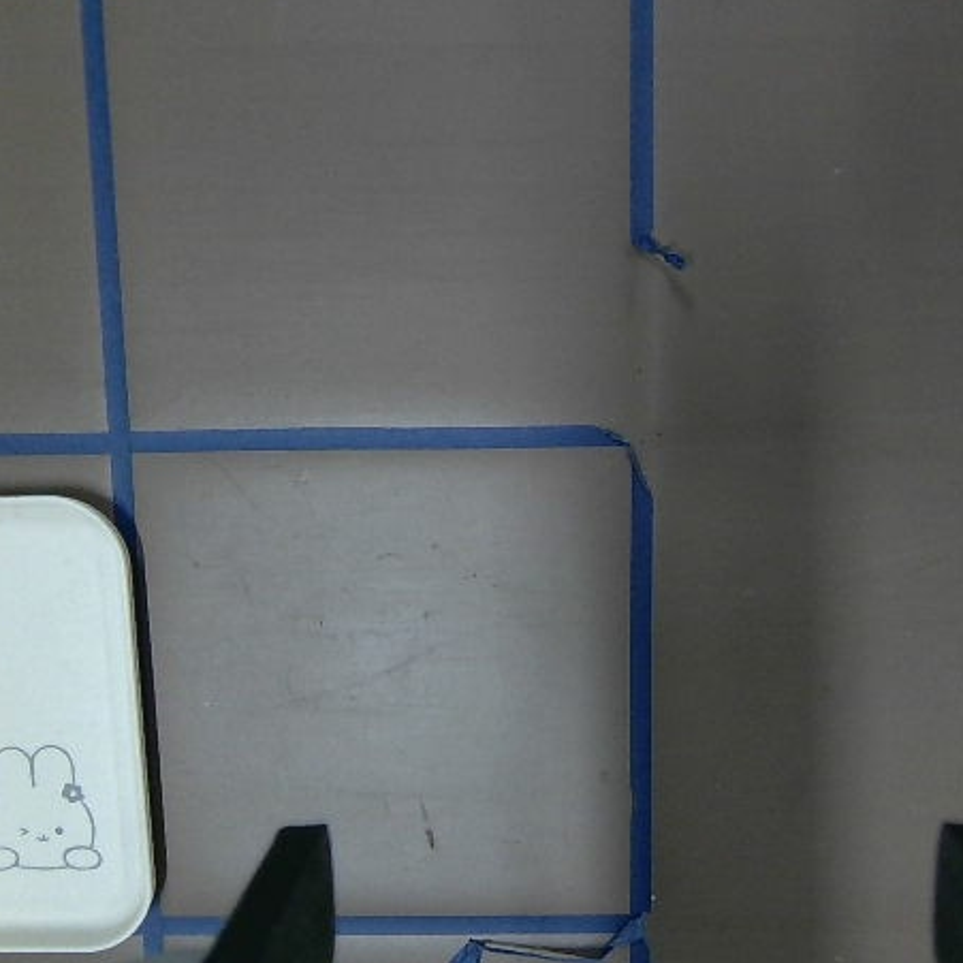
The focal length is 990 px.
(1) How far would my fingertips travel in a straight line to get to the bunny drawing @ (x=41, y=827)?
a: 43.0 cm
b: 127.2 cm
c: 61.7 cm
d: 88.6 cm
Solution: a: 43.0 cm
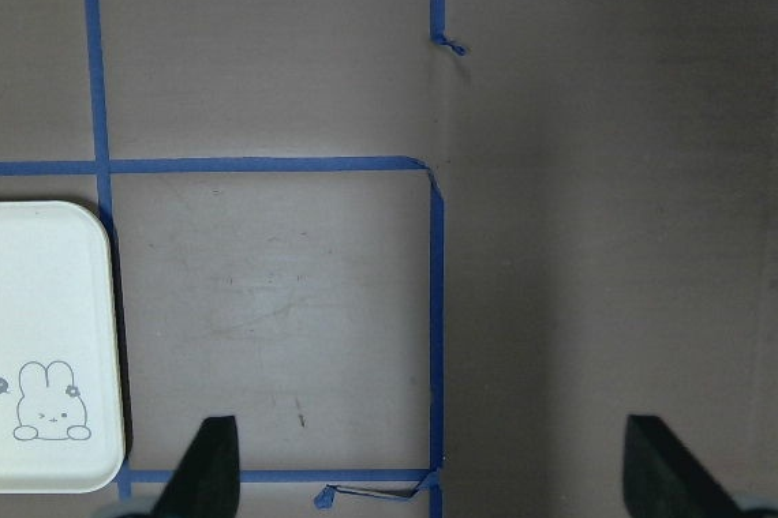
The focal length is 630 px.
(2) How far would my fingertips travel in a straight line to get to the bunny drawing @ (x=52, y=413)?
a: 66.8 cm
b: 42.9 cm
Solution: b: 42.9 cm
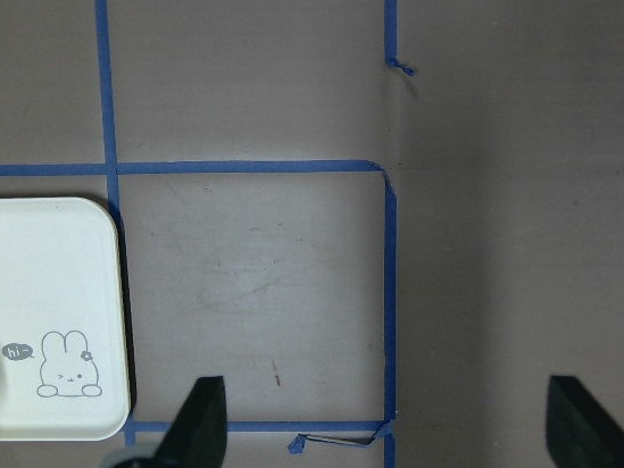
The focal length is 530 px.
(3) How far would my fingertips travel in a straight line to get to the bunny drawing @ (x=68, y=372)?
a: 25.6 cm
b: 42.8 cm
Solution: b: 42.8 cm
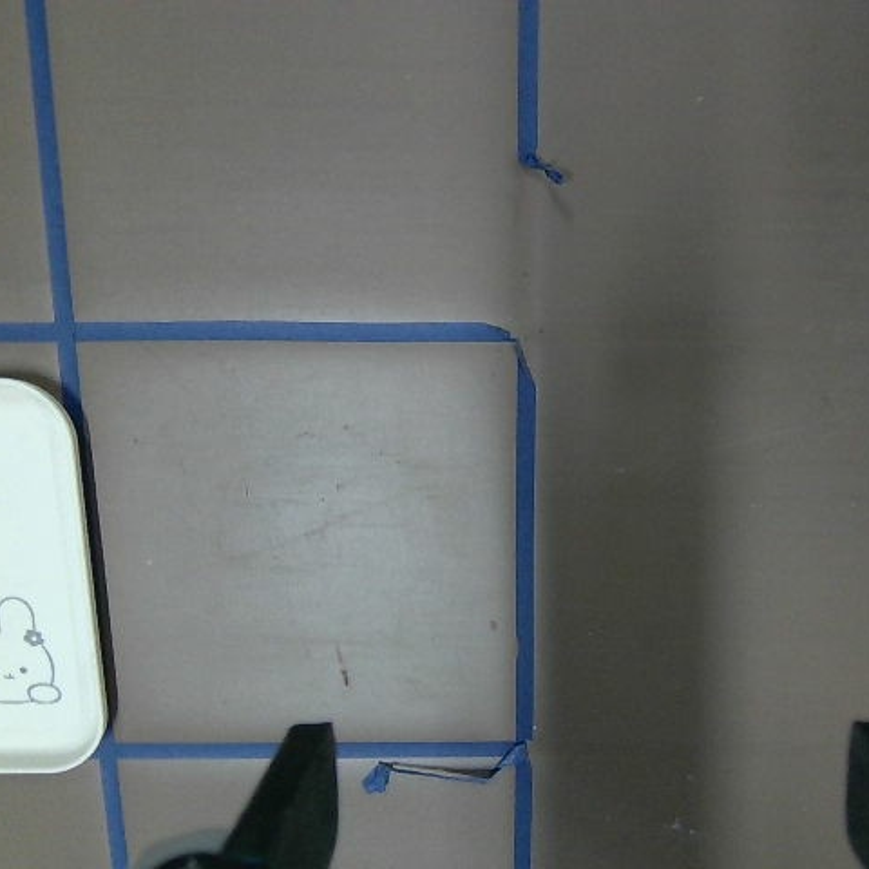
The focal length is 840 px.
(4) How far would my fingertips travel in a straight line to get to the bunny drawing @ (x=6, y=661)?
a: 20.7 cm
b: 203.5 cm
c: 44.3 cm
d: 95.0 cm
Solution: c: 44.3 cm
